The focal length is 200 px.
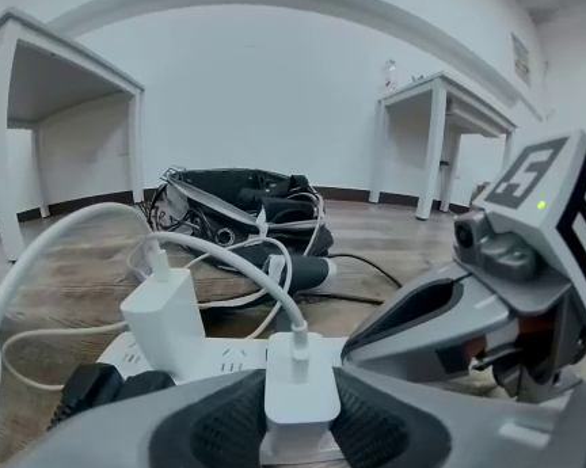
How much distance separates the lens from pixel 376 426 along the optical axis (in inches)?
2.00

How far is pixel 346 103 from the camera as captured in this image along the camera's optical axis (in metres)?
1.306

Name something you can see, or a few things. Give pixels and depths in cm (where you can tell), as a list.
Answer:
- larger white adapter [166,322]: 9.7 cm
- white cable [286,300]
- small white charger [301,390]: 7.5 cm

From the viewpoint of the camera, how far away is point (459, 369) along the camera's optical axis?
0.076 metres

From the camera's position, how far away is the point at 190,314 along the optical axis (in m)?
0.129

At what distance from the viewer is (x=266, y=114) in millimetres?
1249

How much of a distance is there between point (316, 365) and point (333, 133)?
1497 millimetres

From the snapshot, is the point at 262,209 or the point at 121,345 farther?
the point at 262,209

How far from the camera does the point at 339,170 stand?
143.5 centimetres

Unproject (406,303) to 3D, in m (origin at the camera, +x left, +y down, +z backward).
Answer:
(-0.084, 0.049, -0.133)

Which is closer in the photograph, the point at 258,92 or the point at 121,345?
the point at 121,345

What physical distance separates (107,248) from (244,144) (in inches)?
41.54

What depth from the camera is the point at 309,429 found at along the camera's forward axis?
66 mm

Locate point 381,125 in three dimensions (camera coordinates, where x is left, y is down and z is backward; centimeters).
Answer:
(-61.7, -79.0, -135.0)

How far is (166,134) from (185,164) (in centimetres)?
23.4

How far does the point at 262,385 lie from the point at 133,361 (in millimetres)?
120

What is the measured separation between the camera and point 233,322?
0.708ft

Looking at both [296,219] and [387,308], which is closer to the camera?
[387,308]
